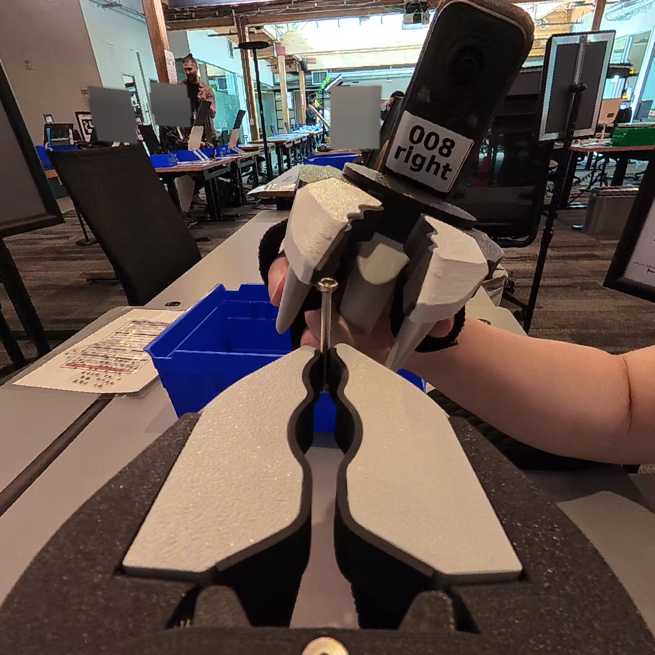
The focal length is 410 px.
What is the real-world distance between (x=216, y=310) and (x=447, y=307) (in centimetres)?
50.2

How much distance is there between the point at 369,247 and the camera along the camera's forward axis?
20.2 cm

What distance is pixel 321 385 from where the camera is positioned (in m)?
0.12

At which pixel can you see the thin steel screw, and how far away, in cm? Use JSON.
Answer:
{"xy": [325, 317], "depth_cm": 13.3}

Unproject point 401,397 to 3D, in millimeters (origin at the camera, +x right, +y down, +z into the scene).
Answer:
(18, 18, 101)

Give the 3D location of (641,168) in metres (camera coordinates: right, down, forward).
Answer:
(3.541, -1.757, 4.912)

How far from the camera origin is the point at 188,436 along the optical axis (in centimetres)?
8.7

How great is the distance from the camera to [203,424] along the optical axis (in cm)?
9.0

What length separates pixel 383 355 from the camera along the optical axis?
9.23 inches

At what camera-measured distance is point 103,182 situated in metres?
1.20

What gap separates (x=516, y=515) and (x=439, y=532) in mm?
15

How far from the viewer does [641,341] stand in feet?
6.84

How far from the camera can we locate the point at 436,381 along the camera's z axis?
0.33 meters

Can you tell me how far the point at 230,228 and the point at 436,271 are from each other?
478.6 cm

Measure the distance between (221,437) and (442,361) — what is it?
10.02 inches
